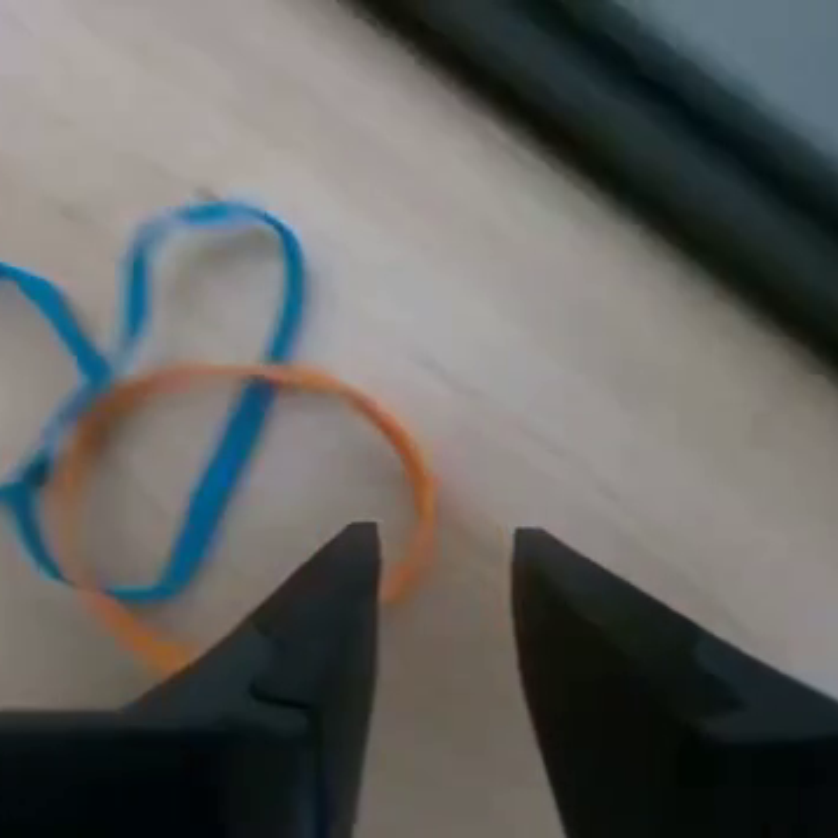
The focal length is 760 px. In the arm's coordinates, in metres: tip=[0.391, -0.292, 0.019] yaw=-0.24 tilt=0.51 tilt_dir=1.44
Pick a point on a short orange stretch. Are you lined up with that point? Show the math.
Short orange stretch: at (155, 647)
Where the gripper would land: (451, 551)
Offset right in the picture ~ -0.051 m
Offset up in the picture ~ -0.016 m
Picture right, in the arm's axes = (cos(yaw), sin(yaw)) = (cos(-0.24), sin(-0.24)) = (0.971, -0.238)
Picture up, in the arm's axes = (-sin(yaw), cos(yaw)) = (0.238, 0.971)
Move = offset right * picture right + offset up * picture up = -0.051 * (0.971, -0.238) + (-0.016) * (0.238, 0.971) = (-0.053, -0.003) m
Target = tip + move = (0.391, -0.292) + (-0.053, -0.003) = (0.338, -0.295) m
Length of the move = sqrt((-0.053)**2 + (-0.003)**2) = 0.053 m
Lined up (within 0.02 m)? 0.053 >= 0.02, so no
